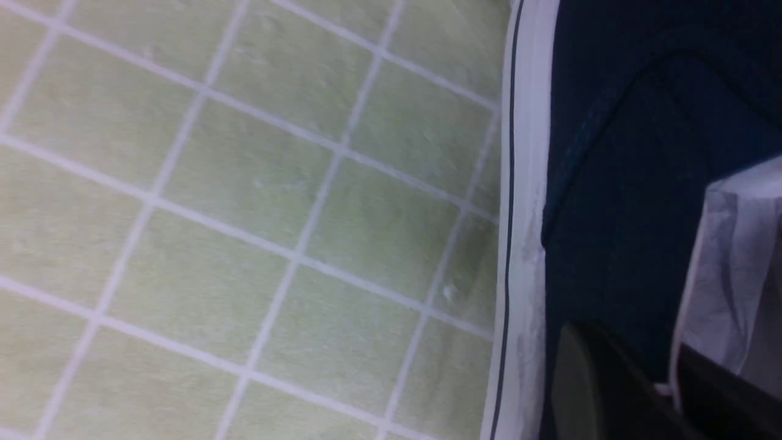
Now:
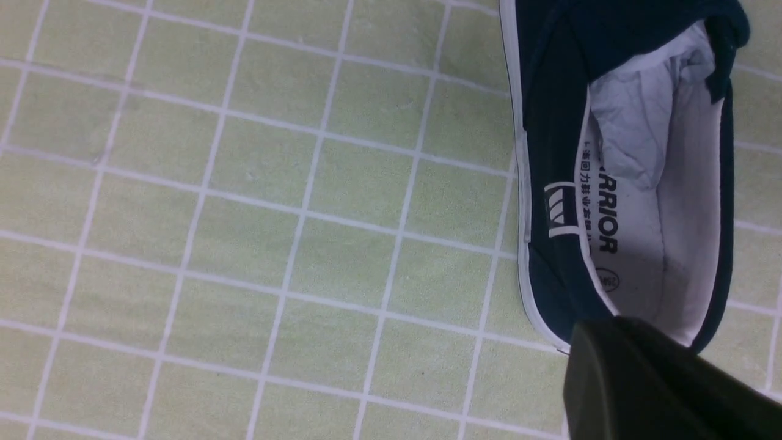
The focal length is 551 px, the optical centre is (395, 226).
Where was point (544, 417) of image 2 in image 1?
out of view
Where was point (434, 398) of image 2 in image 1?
out of view
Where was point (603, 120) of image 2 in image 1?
moved
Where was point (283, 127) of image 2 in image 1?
[91, 180]
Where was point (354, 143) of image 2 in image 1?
[202, 224]
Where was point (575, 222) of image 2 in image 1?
moved
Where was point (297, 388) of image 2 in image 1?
out of view
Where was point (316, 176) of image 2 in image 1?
[128, 267]
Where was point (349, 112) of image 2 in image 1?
[205, 175]
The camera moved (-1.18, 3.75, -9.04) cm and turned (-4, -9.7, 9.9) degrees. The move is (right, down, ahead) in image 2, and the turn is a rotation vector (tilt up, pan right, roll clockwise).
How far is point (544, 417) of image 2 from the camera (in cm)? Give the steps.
Same point in image 1: out of view, so can't triangulate
Depth ≈ 26.9 cm
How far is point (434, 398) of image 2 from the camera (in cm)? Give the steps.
Same point in image 1: out of view, so can't triangulate
Depth ≈ 26.8 cm
